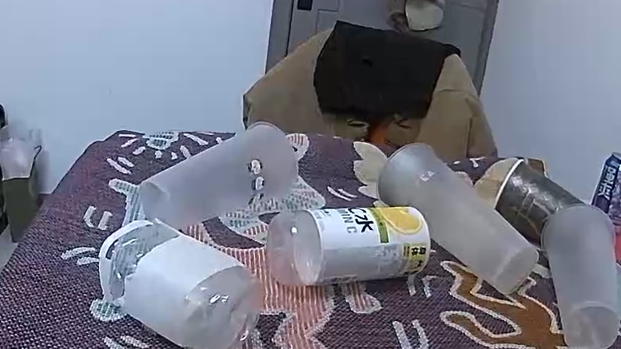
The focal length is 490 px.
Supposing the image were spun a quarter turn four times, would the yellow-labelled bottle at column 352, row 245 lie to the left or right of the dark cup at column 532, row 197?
Left.
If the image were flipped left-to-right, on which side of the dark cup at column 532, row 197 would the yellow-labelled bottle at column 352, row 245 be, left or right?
Right.
